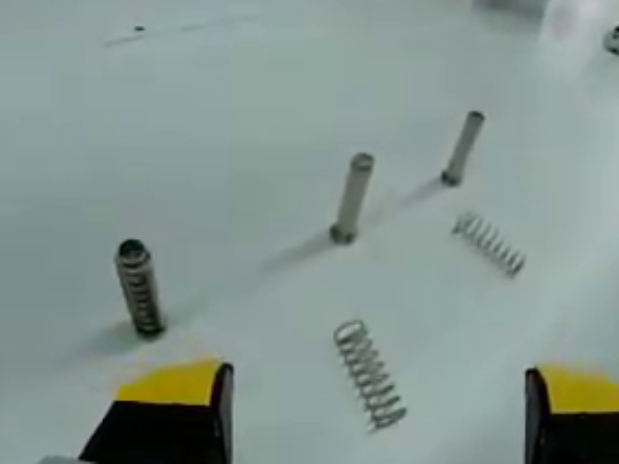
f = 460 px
Checking: how far is the spot at (607,168) from my camera right now, in centimeters?
36.9 centimeters
The spot at (301,334) — depth, in centimeters?
22.6 centimeters
Which of the spot at (236,55) and the spot at (576,236) is at the greater distance from the camera?
the spot at (236,55)
How far back from the lens is the spot at (563,238), in centimeters?
29.6 centimeters
Checking: how far is the spot at (522,310) from my camera right now, in centimeters?
24.9 centimeters
From the camera, how far is the spot at (417,319), in centimeters?
23.9 centimeters
